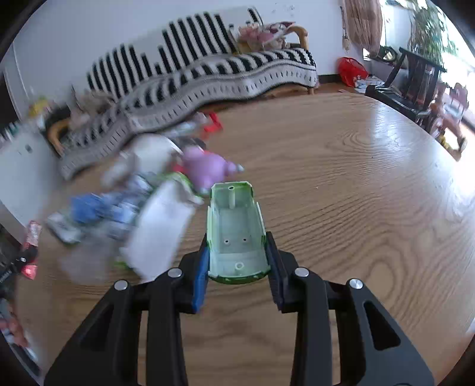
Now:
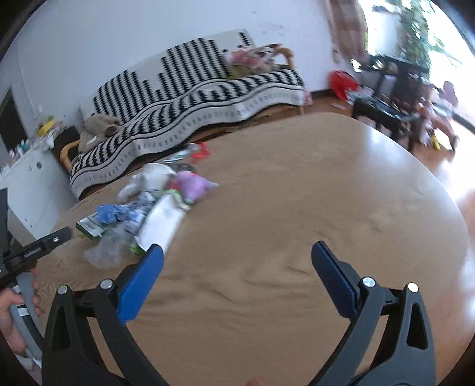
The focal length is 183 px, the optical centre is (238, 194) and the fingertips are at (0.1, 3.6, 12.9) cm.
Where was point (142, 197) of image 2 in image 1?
[132, 183]
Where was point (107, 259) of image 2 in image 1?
[88, 274]
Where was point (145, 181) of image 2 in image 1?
[137, 160]
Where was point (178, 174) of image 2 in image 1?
[185, 151]
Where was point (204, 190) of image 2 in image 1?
[224, 175]
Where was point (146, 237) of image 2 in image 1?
[139, 247]
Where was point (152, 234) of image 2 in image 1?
[148, 242]
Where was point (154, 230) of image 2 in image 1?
[151, 237]
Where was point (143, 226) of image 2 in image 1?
[134, 230]
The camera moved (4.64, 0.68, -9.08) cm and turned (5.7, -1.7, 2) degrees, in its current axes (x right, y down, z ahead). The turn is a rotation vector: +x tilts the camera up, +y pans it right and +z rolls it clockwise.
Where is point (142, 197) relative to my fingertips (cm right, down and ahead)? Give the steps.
Match in image 1: (132, 183)
Lens distortion: too large to triangulate
Depth by eye: about 28.5 cm
Right of the camera: about -16.6 cm
Down from the camera: about 0.4 cm
From the fingertips = (right, down, depth) - fingertips = (-16.6, 0.4, 28.5) - (0.1, 3.6, 12.9) = (-16.7, -3.2, 15.6) cm
Between the fingers? no
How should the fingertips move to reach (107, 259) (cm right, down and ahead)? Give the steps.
Match in image 1: (88, 274)
Lens distortion: too large to triangulate
Depth by eye: about 22.9 cm
Right of the camera: about -21.7 cm
Down from the camera: about 10.8 cm
From the fingertips = (right, down, depth) - fingertips = (-21.7, 10.8, 22.9) - (0.1, 3.6, 12.9) = (-21.8, 7.2, 10.0) cm
Between the fingers? no
